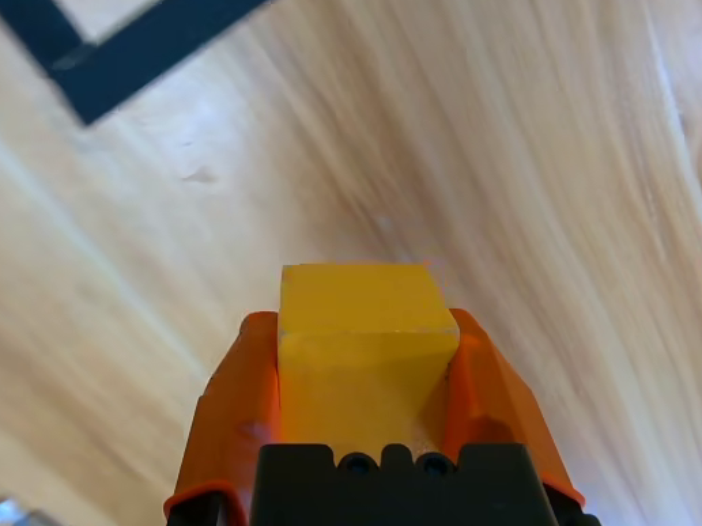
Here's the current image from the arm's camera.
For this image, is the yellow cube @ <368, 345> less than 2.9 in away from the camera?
nope
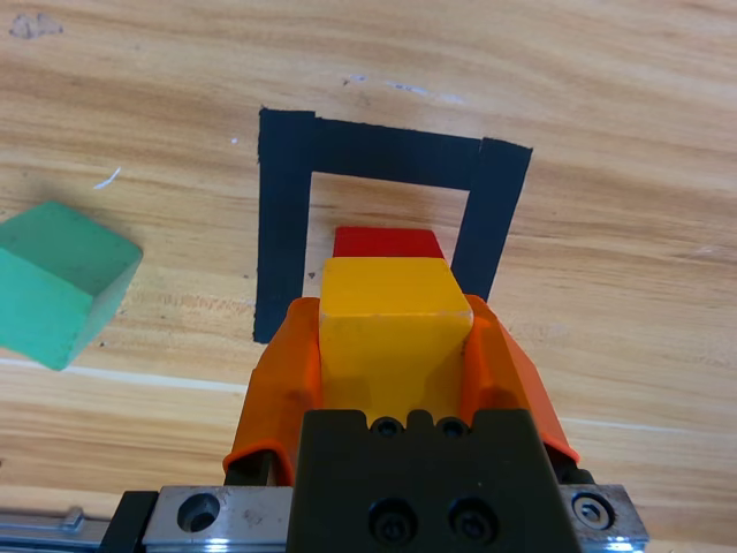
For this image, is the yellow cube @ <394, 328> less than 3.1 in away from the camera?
nope
